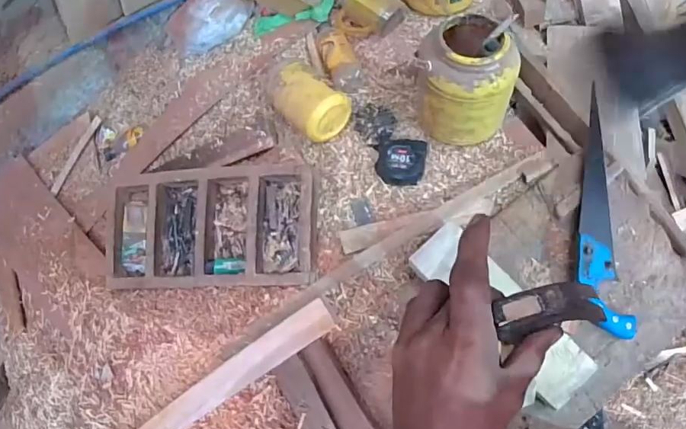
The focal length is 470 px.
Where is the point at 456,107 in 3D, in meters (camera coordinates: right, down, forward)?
(0.165, -0.165, 0.692)

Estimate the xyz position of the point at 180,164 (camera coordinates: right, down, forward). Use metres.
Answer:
(-0.298, -0.096, 0.804)

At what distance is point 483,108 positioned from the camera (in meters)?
0.676

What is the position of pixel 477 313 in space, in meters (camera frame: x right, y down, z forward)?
(0.078, 0.058, 0.261)

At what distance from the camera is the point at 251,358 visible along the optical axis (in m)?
0.618

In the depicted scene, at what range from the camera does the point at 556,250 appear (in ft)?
2.256

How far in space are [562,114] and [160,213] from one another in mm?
725

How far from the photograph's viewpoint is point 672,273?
2.073ft

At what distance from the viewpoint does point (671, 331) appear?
2.051 feet

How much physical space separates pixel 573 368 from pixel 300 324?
39.1 centimetres

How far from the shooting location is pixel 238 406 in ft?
2.178

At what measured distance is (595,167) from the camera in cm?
69.9

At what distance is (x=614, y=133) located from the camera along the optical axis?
963 mm

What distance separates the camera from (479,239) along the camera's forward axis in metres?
0.296
